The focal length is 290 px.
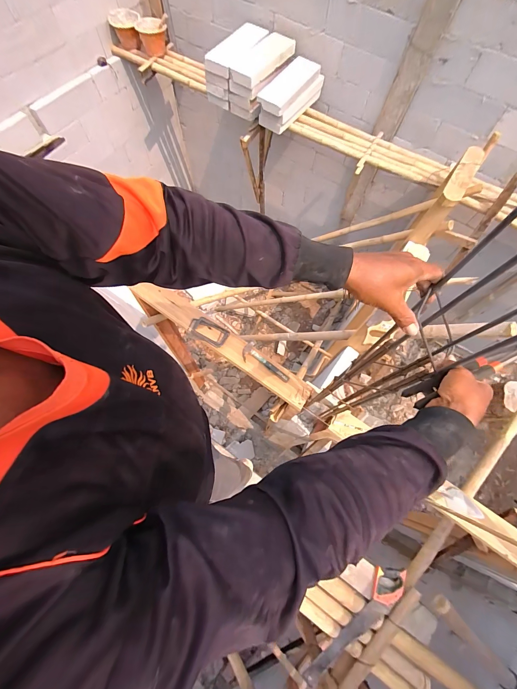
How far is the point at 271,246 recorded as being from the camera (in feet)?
1.16

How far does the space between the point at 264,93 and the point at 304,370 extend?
6.309 feet

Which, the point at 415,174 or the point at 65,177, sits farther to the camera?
the point at 415,174

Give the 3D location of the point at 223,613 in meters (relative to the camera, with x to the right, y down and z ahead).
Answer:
(-0.023, 0.175, 0.186)

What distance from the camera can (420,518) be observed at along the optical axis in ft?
5.29

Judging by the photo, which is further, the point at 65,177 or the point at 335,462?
the point at 335,462

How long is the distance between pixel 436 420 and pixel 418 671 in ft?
4.59

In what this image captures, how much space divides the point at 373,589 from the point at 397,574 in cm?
11.6

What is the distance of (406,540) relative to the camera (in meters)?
2.15

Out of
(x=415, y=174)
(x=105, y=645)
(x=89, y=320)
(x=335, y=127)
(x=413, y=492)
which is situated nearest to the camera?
(x=105, y=645)

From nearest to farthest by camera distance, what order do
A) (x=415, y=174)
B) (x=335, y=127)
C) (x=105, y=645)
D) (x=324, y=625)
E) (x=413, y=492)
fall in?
(x=105, y=645)
(x=413, y=492)
(x=324, y=625)
(x=415, y=174)
(x=335, y=127)

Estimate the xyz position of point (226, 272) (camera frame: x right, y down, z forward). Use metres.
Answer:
(-0.042, -0.093, 0.369)

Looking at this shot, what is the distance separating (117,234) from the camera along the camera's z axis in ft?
0.94

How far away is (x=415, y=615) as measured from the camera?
1.15 meters

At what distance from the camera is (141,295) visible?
1.22 m

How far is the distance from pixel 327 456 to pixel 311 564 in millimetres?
111

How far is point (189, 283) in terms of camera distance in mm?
397

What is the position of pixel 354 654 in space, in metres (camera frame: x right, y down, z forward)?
(0.373, 1.201, 1.107)

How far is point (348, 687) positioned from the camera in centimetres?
107.6

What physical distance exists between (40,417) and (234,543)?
162 millimetres

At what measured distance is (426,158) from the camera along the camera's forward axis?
203.3 centimetres

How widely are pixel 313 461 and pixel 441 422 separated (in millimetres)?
174
